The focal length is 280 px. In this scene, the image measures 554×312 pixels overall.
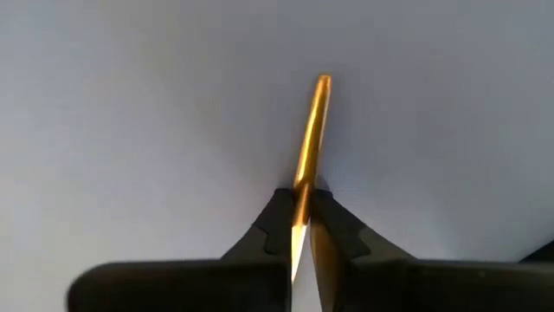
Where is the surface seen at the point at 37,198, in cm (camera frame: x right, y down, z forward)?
(-9.9, 1.8, 11.5)

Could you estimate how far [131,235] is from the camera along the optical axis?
12.1 centimetres

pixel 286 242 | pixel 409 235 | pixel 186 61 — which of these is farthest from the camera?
pixel 409 235

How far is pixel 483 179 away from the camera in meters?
0.100

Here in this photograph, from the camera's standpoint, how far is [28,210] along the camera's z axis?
11.8 cm

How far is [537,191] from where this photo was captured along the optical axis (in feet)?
0.330

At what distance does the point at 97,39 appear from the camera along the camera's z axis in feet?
0.278

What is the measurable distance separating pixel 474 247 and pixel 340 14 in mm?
106

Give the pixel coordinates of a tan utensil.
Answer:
(311, 139)

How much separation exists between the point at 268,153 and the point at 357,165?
3.2 centimetres

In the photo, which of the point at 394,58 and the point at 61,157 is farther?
the point at 61,157

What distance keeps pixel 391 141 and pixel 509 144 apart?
1.54 inches

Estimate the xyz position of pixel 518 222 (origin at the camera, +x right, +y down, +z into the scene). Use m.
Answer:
(0.093, 0.026, 0.107)

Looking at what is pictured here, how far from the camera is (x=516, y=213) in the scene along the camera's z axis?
0.105 m

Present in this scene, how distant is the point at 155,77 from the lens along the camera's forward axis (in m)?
0.089

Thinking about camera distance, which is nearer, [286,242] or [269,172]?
[286,242]

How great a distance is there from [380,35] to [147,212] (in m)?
0.107

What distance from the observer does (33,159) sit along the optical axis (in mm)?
106
